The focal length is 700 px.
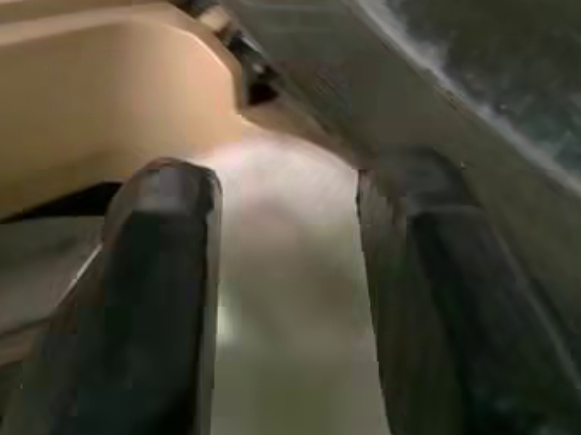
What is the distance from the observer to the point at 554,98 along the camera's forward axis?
0.298m

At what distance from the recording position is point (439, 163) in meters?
0.091

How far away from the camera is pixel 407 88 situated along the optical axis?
1.031ft

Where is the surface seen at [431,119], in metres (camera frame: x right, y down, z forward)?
(0.063, -0.044, 0.313)

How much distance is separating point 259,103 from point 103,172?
0.090m

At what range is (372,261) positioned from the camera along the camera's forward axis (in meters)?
0.097

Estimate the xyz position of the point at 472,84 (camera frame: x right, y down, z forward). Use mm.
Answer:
(81, -59, 310)

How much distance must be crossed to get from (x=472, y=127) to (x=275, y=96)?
0.334 feet

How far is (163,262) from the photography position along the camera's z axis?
2.55 inches

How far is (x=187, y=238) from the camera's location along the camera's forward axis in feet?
0.223

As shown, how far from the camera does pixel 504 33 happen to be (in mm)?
298

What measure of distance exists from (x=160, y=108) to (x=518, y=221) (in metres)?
0.178

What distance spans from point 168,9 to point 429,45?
13.4cm

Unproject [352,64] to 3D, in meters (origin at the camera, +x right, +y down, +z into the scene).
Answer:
(0.029, -0.071, 0.319)

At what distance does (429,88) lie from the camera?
12.27 inches

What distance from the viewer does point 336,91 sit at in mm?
325

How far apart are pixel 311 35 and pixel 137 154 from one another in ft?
0.368
